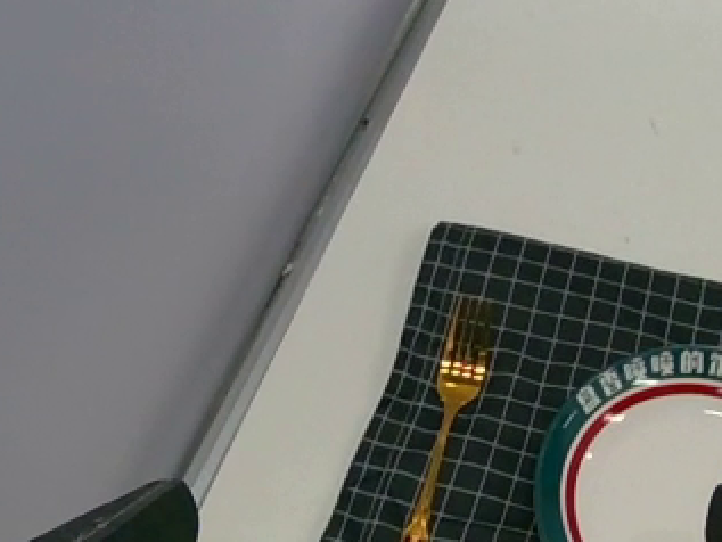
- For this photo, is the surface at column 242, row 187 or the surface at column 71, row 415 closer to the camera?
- the surface at column 71, row 415
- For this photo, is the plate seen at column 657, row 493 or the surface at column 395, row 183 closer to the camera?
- the plate seen at column 657, row 493
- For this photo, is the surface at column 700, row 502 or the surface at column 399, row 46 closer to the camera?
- the surface at column 700, row 502
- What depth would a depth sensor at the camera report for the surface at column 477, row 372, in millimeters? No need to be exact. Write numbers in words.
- five hundred twenty-seven millimetres
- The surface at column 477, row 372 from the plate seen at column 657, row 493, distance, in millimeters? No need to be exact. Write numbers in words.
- one hundred twenty-seven millimetres
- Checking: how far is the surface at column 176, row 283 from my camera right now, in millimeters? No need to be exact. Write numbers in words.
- five hundred thirty-seven millimetres
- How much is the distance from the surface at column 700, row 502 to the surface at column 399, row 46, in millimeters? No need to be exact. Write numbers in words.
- four hundred sixty-two millimetres
